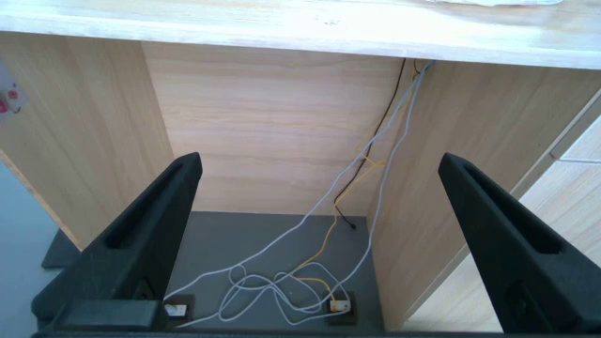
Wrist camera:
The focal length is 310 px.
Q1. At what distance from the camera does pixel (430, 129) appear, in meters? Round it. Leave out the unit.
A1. 0.82

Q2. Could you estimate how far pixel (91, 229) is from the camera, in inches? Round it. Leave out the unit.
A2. 27

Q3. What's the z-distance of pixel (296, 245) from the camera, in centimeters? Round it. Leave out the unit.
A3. 128

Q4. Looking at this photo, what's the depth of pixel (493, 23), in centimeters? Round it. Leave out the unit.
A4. 38

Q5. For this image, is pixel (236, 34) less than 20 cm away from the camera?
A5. No

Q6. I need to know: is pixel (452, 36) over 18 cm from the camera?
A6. Yes

